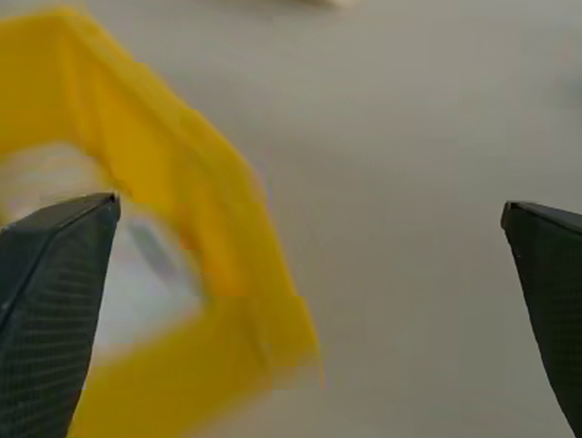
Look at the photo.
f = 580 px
The z-distance from the camera to the bin at pixel 231,194 is 0.174 meters.
The image puts the spot at 92,92 at a depth of 0.246 meters.
In camera coordinates, the spot at 54,213 has a depth of 0.086 meters.
From the look of it, the spot at 98,145 is 0.261 meters from the camera.
Looking at the spot at 70,66 and the spot at 124,97, the camera sits closer to the spot at 124,97.
The spot at 171,316 lies at roughly 0.196 meters from the camera.
